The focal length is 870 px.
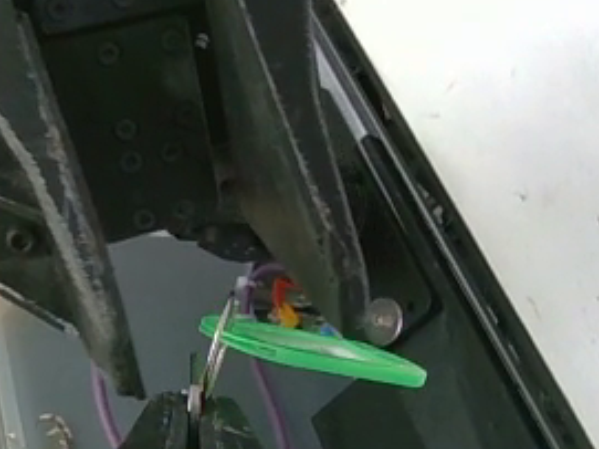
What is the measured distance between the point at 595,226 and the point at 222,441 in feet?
1.259

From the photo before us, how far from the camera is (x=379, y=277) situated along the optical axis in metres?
0.551

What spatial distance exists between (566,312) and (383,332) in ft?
0.380

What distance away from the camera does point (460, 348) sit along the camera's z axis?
1.654 ft

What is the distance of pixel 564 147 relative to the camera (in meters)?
0.486

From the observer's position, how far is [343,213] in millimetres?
155

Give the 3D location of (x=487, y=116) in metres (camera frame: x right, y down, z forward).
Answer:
(0.108, -0.062, 0.528)

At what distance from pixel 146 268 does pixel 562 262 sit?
39.6 cm

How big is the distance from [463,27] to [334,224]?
430mm

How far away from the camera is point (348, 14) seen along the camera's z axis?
638 millimetres

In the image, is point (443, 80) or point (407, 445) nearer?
point (407, 445)

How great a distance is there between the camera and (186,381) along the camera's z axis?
681mm

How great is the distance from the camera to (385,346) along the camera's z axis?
540 millimetres

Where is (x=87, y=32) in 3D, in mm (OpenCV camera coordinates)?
(-48, -43, 196)

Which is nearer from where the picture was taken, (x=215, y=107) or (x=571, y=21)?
(x=215, y=107)

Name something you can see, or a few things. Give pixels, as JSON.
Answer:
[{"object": "key", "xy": [211, 368]}]

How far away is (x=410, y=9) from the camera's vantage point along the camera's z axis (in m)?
0.592

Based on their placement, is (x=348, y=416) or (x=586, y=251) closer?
(x=586, y=251)
